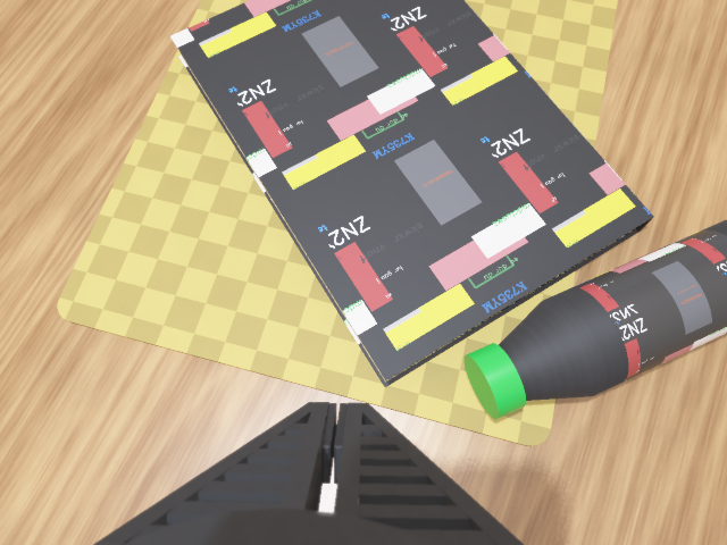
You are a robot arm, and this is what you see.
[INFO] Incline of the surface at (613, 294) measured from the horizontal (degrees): 25°
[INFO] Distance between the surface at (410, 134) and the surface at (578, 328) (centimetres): 13.3 cm
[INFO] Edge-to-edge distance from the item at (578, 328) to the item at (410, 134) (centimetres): 0.8 cm
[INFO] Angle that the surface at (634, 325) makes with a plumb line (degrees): 76°
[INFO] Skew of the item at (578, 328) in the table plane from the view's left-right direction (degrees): 24°
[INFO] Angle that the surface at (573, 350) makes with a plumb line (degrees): 67°
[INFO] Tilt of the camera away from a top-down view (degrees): 22°
